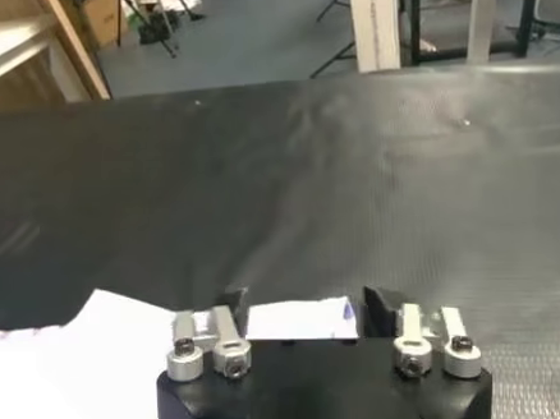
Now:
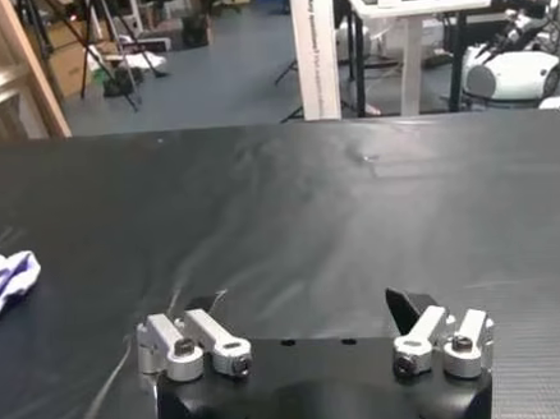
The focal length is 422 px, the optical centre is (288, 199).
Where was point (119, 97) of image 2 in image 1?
[156, 44]
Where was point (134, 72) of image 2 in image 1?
[170, 15]
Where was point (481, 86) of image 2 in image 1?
[557, 11]
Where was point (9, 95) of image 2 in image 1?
[39, 49]
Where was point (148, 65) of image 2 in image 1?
[184, 7]
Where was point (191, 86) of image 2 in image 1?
[228, 27]
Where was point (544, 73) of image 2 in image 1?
out of view
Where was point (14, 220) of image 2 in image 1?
[31, 212]
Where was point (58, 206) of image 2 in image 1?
[80, 193]
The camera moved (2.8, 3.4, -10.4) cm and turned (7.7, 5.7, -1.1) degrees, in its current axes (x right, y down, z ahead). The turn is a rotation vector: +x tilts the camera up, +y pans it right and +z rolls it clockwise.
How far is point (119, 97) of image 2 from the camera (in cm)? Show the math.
In image 1: (156, 44)
Lens distortion: small
Corrected for the turn = (156, 44) rotated by (-7.7, -5.7, 1.1) degrees = (117, 99)
Disparity in x = 117 − 119 = -2 px, too small to triangulate
Depth ≈ 359.9 cm
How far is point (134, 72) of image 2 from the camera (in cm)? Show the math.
In image 1: (170, 15)
Lens distortion: small
Corrected for the turn = (170, 15) rotated by (-7.7, -5.7, 1.1) degrees = (133, 72)
Disparity in x = 133 − 134 = -1 px, too small to triangulate
Depth ≈ 399.3 cm
